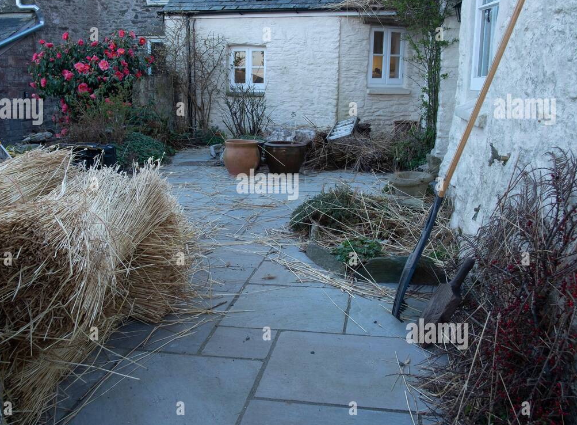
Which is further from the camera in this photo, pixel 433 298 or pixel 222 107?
pixel 222 107

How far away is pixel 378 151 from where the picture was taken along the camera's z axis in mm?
9428

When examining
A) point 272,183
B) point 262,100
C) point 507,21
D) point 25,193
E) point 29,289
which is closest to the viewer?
point 29,289

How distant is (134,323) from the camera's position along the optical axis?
356cm

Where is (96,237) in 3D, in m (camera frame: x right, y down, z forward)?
(-1.06, 0.14, 2.89)

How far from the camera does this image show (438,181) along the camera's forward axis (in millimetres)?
6025

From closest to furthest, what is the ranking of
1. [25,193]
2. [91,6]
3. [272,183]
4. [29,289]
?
[29,289] < [25,193] < [272,183] < [91,6]

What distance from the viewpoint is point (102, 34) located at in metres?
15.8

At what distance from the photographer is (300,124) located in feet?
38.9

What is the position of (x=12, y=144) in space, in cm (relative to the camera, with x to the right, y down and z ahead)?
(-602, -148, 1133)

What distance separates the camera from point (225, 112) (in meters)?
12.3

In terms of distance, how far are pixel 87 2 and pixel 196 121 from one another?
6.02 meters

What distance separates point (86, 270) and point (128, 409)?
0.73 m

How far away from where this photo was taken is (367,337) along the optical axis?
339 centimetres

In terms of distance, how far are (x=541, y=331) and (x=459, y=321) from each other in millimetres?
832

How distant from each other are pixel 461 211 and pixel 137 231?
3006mm

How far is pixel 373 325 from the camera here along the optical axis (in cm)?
356

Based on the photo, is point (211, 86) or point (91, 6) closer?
point (211, 86)

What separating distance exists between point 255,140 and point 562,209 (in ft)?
23.9

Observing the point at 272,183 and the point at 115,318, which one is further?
the point at 272,183

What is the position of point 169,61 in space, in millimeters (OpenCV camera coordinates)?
(-2774, -3517, 12258)

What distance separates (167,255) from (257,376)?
1171mm

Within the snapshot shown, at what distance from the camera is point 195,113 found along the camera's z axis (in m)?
12.6
